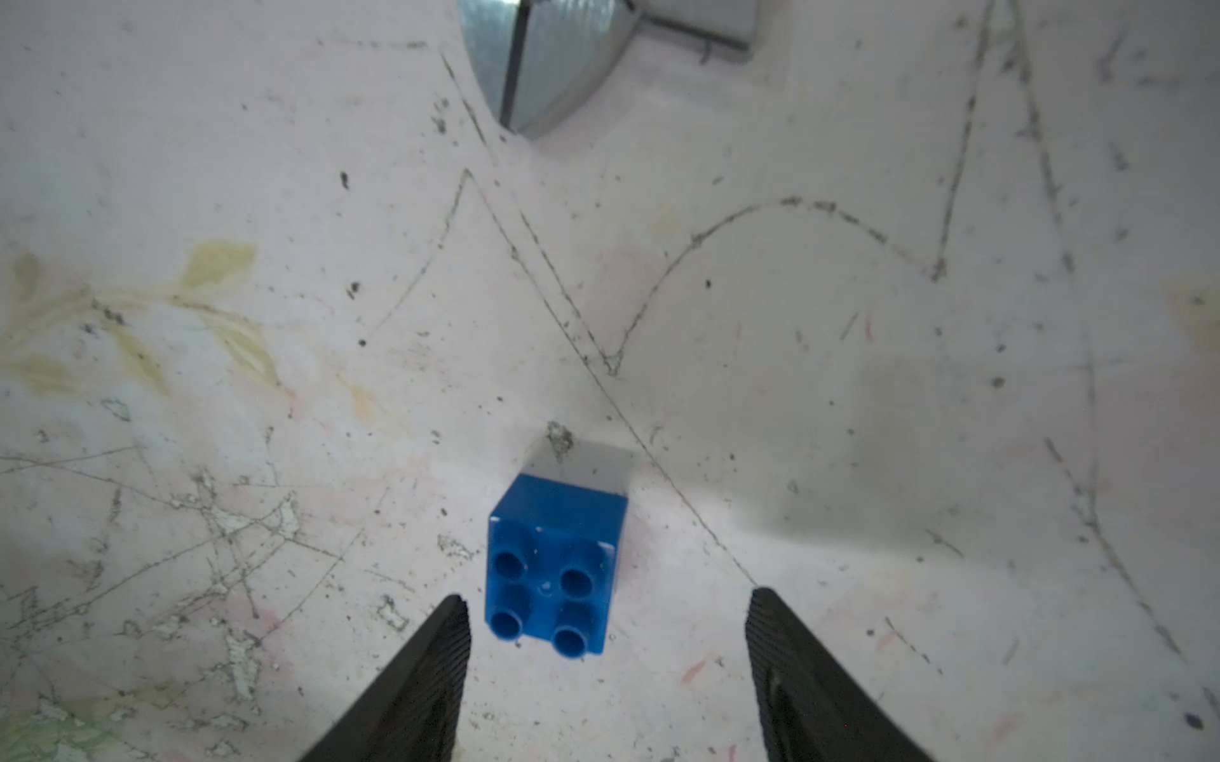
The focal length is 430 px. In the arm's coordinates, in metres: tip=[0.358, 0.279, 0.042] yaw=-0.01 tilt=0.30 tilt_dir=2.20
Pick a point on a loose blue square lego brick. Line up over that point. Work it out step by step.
Loose blue square lego brick: pixel (554, 574)
Spot straight below the gripper: (611, 596)
Error right in the image ≈ -0.013 m
Error up in the image ≈ 0.005 m
Image right, in the arm's axes = (cos(yaw), sin(yaw)) = (cos(-0.01), sin(-0.01)) = (1.000, -0.010)
Image up, in the arm's axes = (-sin(yaw), cos(yaw)) = (0.010, 1.000)
Move = error right × image right + error up × image up = -0.013 × (1.000, -0.010) + 0.005 × (0.010, 1.000) = (-0.013, 0.005) m
Target = tip + move = (0.358, 0.279) + (-0.013, 0.005) = (0.345, 0.284) m
Length of the move = √((-0.013)² + 0.005²) = 0.014 m
Lined up before the move (within 0.02 m)? 0.014 < 0.02, so yes
